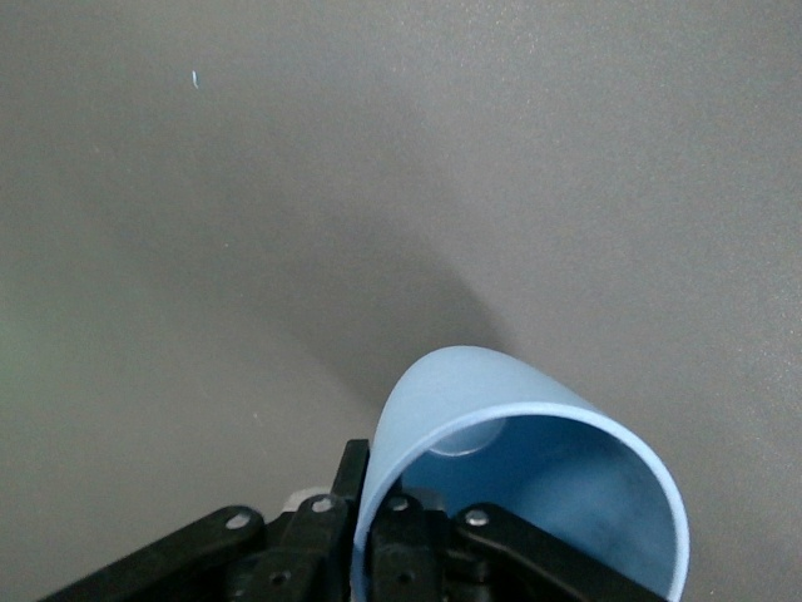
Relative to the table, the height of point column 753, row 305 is 0.0 cm.
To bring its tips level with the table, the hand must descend 6.8 cm.
